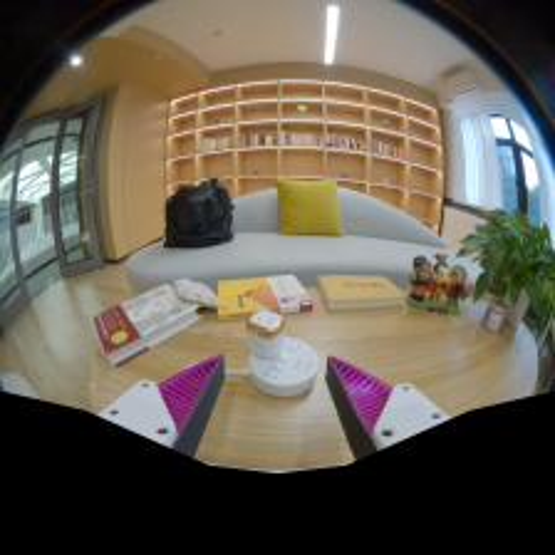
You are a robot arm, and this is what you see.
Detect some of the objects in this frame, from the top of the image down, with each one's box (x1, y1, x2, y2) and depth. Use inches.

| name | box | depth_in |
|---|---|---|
| yellow pillow | [275, 178, 344, 235] | 49.0 |
| black backpack | [164, 178, 235, 248] | 36.9 |
| gray sofa | [126, 188, 481, 295] | 50.8 |
| colorful figurine | [429, 253, 451, 302] | 17.4 |
| colorful figurine | [409, 255, 434, 302] | 17.1 |
| colorful figurine | [448, 265, 473, 302] | 15.9 |
| tan book | [317, 275, 406, 310] | 19.2 |
| white patterned pouch | [173, 278, 221, 310] | 16.2 |
| red and white book | [94, 285, 201, 367] | 12.0 |
| small jar | [248, 310, 285, 359] | 10.4 |
| white round power strip | [248, 337, 320, 396] | 10.7 |

